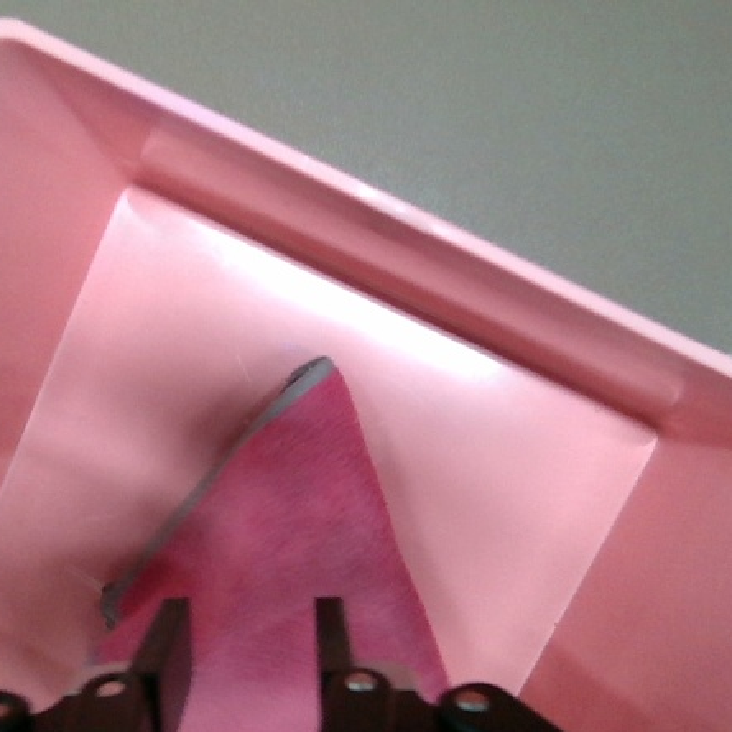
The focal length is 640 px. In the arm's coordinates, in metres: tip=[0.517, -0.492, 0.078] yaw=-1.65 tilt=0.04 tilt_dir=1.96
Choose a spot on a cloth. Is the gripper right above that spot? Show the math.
Cloth: at (285, 527)
Spot straight below the gripper: (269, 538)
Offset right in the image ≈ 0.006 m
Offset up in the image ≈ 0.004 m
Image right, in the arm's axes = (cos(yaw), sin(yaw)) = (cos(-1.65), sin(-1.65)) = (-0.079, -0.997)
Image up, in the arm's axes = (-sin(yaw), cos(yaw)) = (0.997, -0.079)
Move = offset right × image right + offset up × image up = 0.006 × (-0.079, -0.997) + 0.004 × (0.997, -0.079) = (0.004, -0.006) m
Target = tip + move = (0.517, -0.492) + (0.004, -0.006) = (0.521, -0.498) m
Length of the move = √(0.004² + (-0.006)²) = 0.007 m
Lined up (within 0.02 m)? 0.007 < 0.02, so yes
